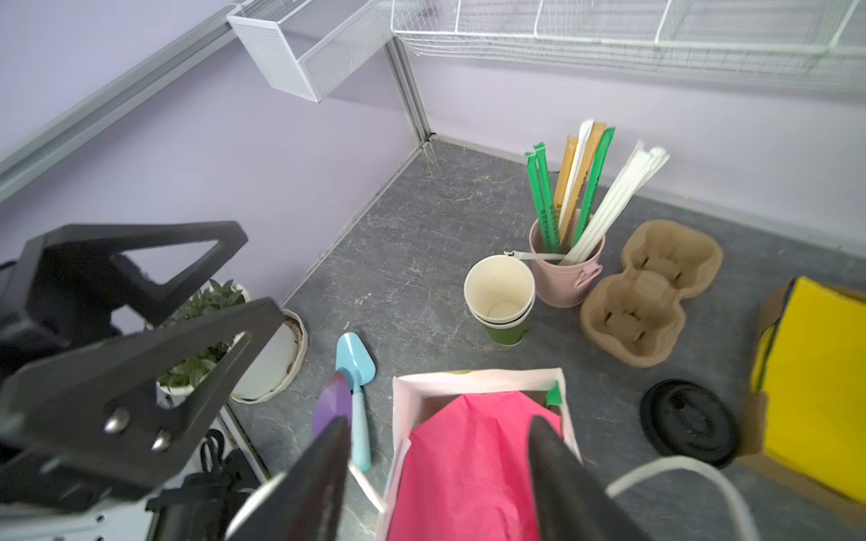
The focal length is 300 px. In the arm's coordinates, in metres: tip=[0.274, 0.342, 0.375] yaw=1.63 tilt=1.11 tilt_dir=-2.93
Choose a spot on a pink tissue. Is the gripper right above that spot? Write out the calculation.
Pink tissue: at (468, 450)
Going straight down, the gripper lands at: (493, 462)
Gap right in the image ≈ -0.017 m
Gap up in the image ≈ 0.007 m
Image right, in the arm's axes = (cos(yaw), sin(yaw)) = (cos(1.63), sin(1.63)) = (-0.059, 0.998)
Image up, in the arm's axes = (-sin(yaw), cos(yaw)) = (-0.998, -0.059)
Move = gap right · image right + gap up · image up = -0.017 · (-0.059, 0.998) + 0.007 · (-0.998, -0.059) = (-0.006, -0.017) m
New position = tip + move = (0.274, 0.342) + (-0.006, -0.017) = (0.268, 0.325) m
Distance to move = √((-0.006)² + (-0.017)²) = 0.018 m
Lined up (within 0.02 m)? 0.018 < 0.02, so yes
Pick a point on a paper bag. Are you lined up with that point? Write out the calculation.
Paper bag: at (478, 374)
Going straight down, the gripper lands at: (493, 462)
Gap right in the image ≈ 0.000 m
Gap up in the image ≈ 0.045 m
Image right, in the arm's axes = (cos(yaw), sin(yaw)) = (cos(1.63), sin(1.63)) = (-0.059, 0.998)
Image up, in the arm's axes = (-sin(yaw), cos(yaw)) = (-0.998, -0.059)
Move = gap right · image right + gap up · image up = 0.000 · (-0.059, 0.998) + 0.045 · (-0.998, -0.059) = (-0.045, -0.003) m
New position = tip + move = (0.274, 0.342) + (-0.045, -0.003) = (0.229, 0.339) m
Distance to move = √((-0.045)² + (-0.003)²) = 0.045 m
Lined up (within 0.02 m)? 0.045 ≥ 0.02, so no
